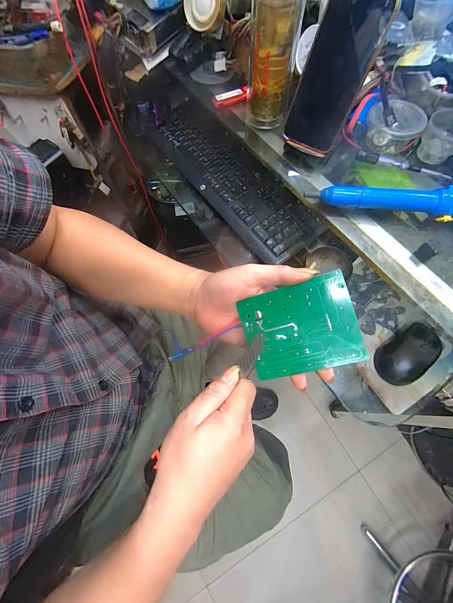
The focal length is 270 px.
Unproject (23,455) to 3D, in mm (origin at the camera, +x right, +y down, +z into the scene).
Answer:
(-191, 146, 252)

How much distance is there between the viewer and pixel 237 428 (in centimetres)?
24.5

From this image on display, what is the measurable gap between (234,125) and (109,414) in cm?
49.1

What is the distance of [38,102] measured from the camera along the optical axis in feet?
1.819

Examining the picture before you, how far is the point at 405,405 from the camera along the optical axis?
0.402 meters

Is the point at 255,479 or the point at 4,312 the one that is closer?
the point at 4,312

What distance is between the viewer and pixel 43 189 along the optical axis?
27.3 cm

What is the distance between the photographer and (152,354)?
18.95 inches

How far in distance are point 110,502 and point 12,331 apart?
310 millimetres

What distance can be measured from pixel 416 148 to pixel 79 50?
2.248 feet

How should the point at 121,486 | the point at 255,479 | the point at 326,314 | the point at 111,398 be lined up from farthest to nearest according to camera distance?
the point at 255,479 → the point at 121,486 → the point at 111,398 → the point at 326,314

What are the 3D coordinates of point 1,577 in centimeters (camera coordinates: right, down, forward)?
(-18.3, 22.5, 21.7)

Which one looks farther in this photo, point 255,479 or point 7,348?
point 255,479

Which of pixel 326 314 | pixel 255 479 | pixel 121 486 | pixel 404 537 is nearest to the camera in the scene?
pixel 326 314

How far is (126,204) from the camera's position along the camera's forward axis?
3.241 ft

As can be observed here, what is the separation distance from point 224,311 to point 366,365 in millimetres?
268

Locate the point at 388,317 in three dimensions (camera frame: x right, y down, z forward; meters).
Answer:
(0.274, 0.028, 0.452)

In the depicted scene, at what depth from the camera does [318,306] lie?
272 millimetres

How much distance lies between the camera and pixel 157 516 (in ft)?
0.755

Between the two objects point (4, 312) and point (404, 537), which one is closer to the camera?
point (4, 312)

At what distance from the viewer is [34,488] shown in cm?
25.1

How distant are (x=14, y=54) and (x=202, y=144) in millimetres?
351

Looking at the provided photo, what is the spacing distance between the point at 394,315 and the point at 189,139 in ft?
1.808
